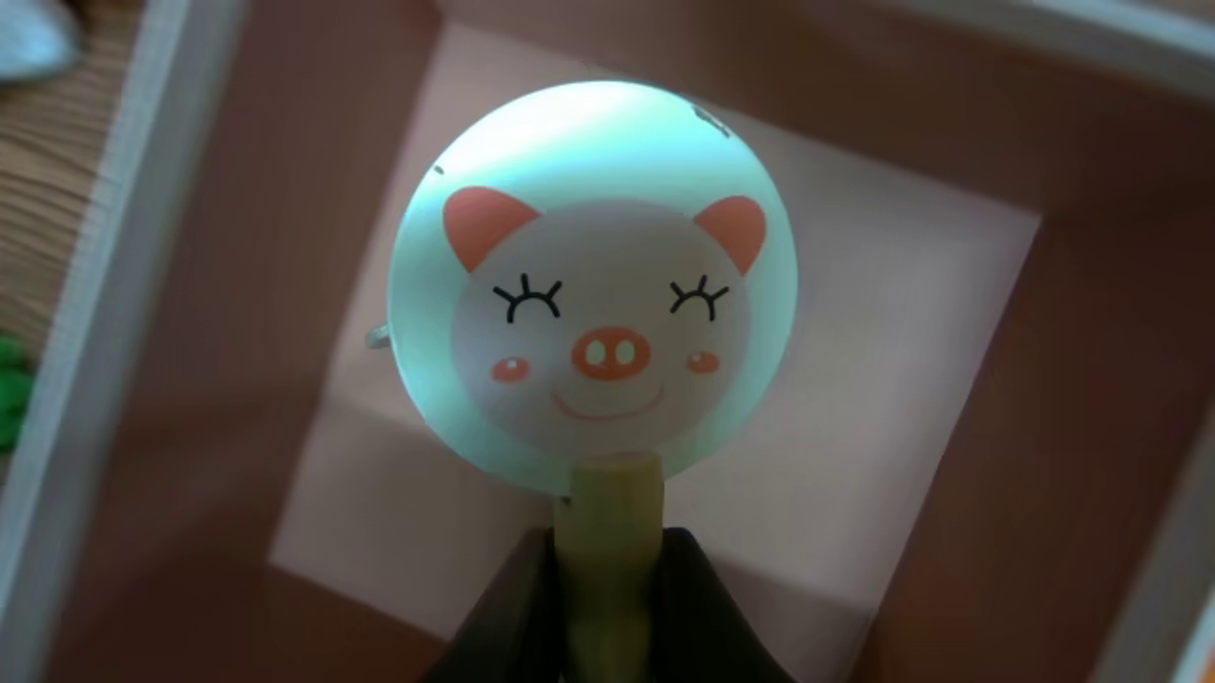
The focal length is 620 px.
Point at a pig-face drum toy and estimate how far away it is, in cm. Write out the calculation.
Location: (593, 283)
Edge pixels: (388, 320), (792, 249)
Apparent span = sqrt((792 - 388)**2 + (320 - 249)**2) = 410 px
True span ~ 5.0 cm
Depth = focal length * true span / apparent span = 620 * 5.0 / 410 = 7.6 cm
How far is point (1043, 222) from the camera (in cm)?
17.2
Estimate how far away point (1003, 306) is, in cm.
17.6
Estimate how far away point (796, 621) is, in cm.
18.7
